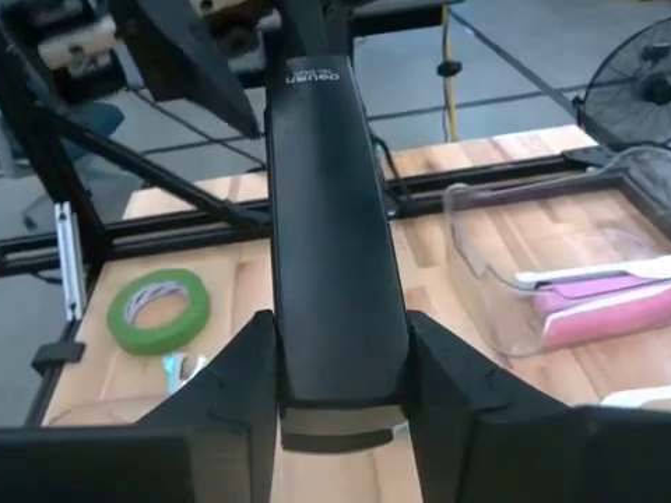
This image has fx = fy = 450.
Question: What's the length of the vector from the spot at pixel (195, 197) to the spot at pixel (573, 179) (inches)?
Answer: About 20.1 inches.

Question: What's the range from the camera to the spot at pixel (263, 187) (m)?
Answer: About 0.735 metres.

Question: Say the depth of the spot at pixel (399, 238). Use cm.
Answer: About 61.7 centimetres.

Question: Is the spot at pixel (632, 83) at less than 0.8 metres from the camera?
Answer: No.

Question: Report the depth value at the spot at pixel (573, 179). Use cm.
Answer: About 64.6 centimetres.

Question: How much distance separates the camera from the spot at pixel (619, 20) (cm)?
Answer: About 354.7 centimetres.

